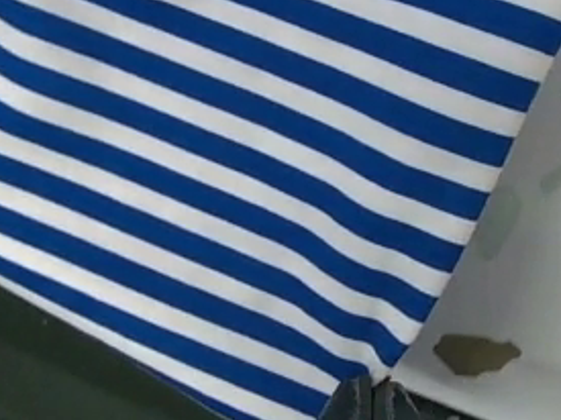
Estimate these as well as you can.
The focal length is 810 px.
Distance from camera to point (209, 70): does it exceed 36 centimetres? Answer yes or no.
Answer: No
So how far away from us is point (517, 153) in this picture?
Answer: 16.1 centimetres
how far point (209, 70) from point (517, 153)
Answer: 6.3 centimetres
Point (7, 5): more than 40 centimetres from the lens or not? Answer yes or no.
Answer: No
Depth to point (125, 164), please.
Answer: 17.3 centimetres
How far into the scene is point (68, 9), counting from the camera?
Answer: 17.2 centimetres
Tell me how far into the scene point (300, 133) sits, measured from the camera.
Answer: 15.7 centimetres
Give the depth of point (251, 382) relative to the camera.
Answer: 16.9 centimetres
